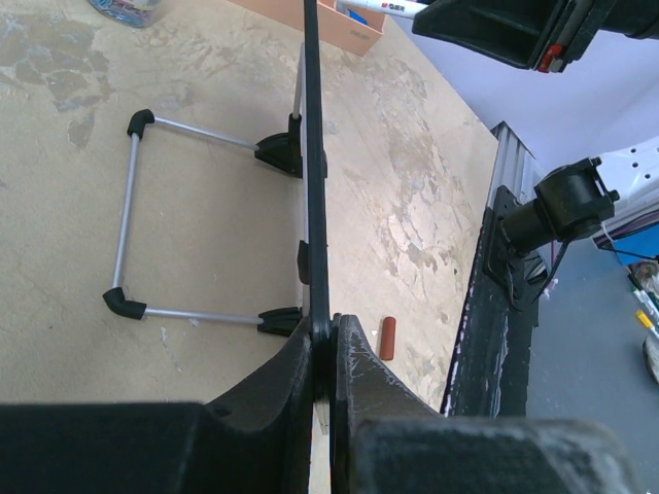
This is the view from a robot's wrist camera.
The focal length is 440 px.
(1) From this vantage point, how far off is the spot at (71,35)? Use cm.
Solution: 34.2 cm
(2) Checking: how far is the spot at (442,105) from my camera right now? Use cm.
Solution: 69.0 cm
(3) What is the depth value of the spot at (534,290)? Use cm.
Solution: 59.2 cm
(4) In terms of distance to the camera, which is greater: the spot at (640,210) or the spot at (467,284)?
Solution: the spot at (640,210)
